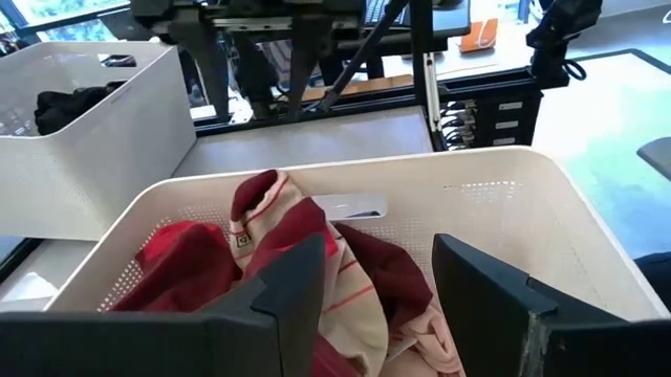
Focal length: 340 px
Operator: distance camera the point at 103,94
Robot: Maybe 57.0 cm.
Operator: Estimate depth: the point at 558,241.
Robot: Roughly 19.8 cm.
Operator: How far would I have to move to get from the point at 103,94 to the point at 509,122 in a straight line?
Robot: That's roughly 77.8 cm.
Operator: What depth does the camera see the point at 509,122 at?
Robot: Estimated at 71.9 cm.
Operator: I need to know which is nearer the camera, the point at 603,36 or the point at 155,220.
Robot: The point at 155,220 is closer to the camera.
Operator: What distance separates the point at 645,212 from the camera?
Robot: Estimated at 138.2 cm.
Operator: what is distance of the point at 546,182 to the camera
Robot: About 20.8 cm from the camera.
